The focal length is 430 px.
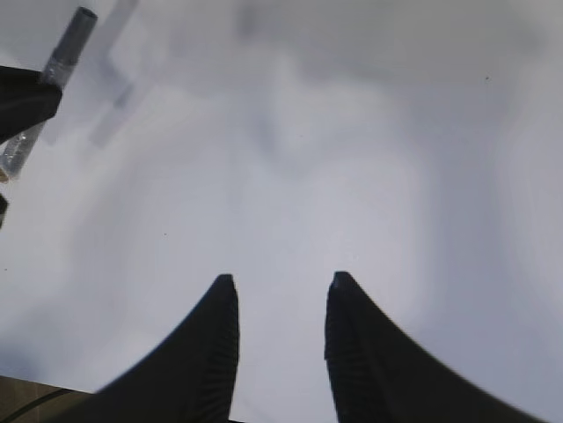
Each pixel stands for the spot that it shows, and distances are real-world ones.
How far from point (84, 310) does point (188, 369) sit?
0.332 meters

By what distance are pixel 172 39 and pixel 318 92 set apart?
11.1 centimetres

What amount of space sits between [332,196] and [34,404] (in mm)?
351

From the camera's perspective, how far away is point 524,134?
27.9 centimetres

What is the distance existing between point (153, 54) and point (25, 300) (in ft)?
0.776

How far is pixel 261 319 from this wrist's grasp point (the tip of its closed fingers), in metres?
0.224

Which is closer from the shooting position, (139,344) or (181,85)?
(181,85)

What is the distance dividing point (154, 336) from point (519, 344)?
274 mm

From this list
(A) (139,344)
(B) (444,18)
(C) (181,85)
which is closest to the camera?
(B) (444,18)

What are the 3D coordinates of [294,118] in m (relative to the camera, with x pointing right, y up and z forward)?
(0.008, 0.054, 0.303)

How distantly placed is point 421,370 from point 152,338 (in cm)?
32.2

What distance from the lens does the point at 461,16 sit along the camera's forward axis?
0.273m

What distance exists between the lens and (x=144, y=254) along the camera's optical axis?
0.343 metres

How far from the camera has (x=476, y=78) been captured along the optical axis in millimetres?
278

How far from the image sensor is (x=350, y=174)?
0.993ft

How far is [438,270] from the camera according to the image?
0.993ft

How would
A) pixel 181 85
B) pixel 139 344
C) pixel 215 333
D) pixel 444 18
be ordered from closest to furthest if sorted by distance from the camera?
pixel 215 333 < pixel 444 18 < pixel 181 85 < pixel 139 344

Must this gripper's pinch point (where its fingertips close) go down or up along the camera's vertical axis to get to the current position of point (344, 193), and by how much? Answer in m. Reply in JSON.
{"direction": "up", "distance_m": 0.027}

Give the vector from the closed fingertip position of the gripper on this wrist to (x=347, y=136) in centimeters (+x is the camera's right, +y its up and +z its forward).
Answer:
(4.5, 6.6, 17.7)

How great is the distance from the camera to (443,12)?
27.5 cm

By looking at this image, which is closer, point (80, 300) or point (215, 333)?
point (215, 333)

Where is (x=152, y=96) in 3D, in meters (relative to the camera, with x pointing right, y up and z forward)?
(-0.096, 0.073, 0.319)

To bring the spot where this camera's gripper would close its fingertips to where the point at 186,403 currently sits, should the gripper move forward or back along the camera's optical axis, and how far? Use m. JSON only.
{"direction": "back", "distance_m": 0.058}

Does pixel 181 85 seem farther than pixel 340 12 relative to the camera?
Yes

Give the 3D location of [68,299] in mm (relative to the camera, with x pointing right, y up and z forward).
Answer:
(-180, -86, 363)

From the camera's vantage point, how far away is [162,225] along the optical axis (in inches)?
13.21

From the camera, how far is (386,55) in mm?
285
